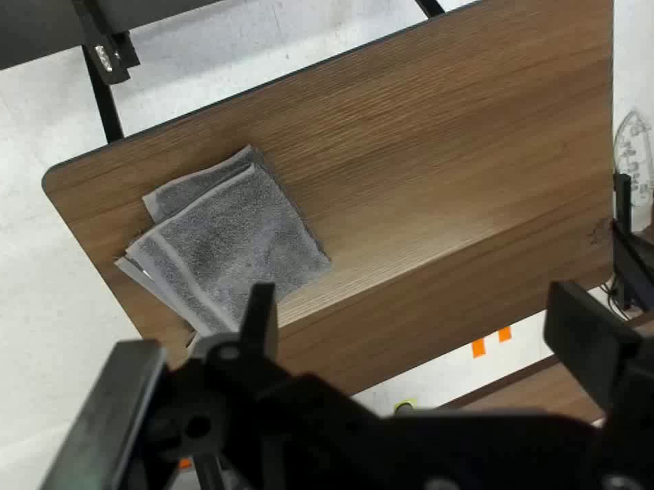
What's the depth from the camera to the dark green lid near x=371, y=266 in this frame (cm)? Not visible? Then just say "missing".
missing
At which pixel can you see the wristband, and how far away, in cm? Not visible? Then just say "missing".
missing
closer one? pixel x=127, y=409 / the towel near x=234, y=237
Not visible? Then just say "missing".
Pixel x=127, y=409.
